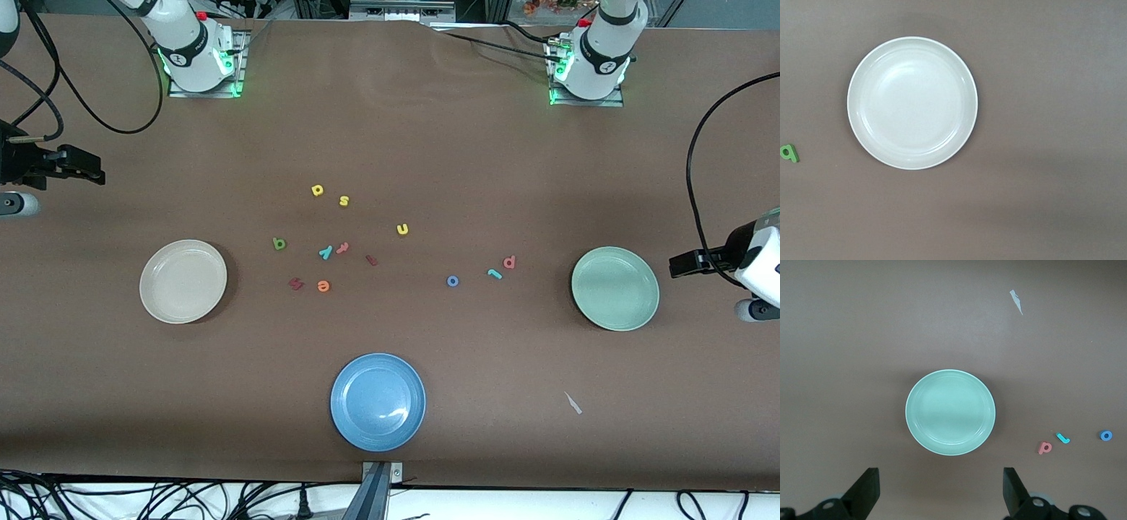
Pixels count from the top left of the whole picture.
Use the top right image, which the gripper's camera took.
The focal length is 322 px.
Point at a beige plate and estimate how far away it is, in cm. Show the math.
Location: (912, 103)
Opposite edges: (912, 36), (912, 170)
Size in pixels = 170 - 36 = 134 px
Physical size: about 20.1 cm
Distance = focal length * physical size / size in pixels = 322 * 20.1 / 134 = 48.3 cm
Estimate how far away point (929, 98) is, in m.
0.502
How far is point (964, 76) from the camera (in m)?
0.476
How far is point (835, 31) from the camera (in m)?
0.484
